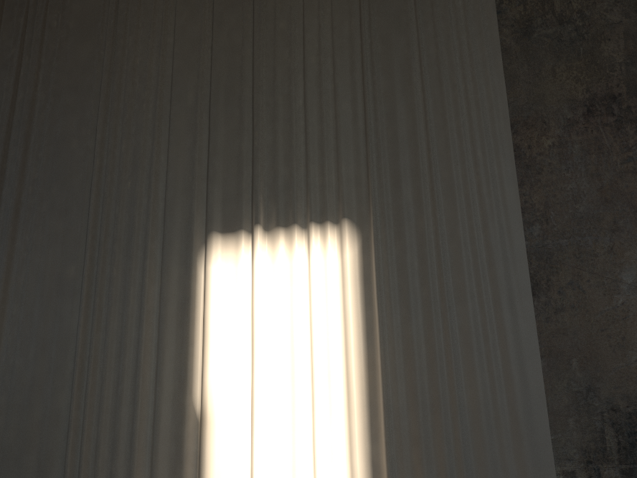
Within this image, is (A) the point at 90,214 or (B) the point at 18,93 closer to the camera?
(A) the point at 90,214

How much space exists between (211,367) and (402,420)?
2.17 metres

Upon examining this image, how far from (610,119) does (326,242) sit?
11.4 ft

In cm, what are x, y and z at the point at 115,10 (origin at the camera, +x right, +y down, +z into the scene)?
(-281, -313, 915)

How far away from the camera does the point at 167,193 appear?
309 inches

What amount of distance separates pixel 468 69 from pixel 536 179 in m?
1.58

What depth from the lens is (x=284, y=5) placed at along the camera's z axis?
28.3 ft

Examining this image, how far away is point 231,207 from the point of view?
25.0ft

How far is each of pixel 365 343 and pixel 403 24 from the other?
405 centimetres

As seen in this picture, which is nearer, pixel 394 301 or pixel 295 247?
pixel 394 301

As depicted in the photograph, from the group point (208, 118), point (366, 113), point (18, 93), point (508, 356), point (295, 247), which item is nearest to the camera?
point (508, 356)

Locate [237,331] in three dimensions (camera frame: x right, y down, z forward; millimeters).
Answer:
(-910, 1036, 6978)

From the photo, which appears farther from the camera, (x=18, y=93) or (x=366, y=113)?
(x=18, y=93)

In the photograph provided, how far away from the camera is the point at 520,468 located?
19.3 feet

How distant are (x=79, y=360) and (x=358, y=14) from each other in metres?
5.45

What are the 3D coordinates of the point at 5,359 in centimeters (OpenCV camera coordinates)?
(-375, 144, 746)

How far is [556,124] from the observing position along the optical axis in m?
7.38

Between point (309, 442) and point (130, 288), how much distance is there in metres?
2.82

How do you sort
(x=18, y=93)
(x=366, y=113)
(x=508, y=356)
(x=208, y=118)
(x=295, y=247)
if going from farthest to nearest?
1. (x=18, y=93)
2. (x=208, y=118)
3. (x=366, y=113)
4. (x=295, y=247)
5. (x=508, y=356)

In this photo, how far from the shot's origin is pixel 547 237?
22.6 ft

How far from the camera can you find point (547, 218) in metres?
6.96

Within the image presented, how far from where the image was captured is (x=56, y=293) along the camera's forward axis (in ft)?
25.1

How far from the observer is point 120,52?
8.85 meters
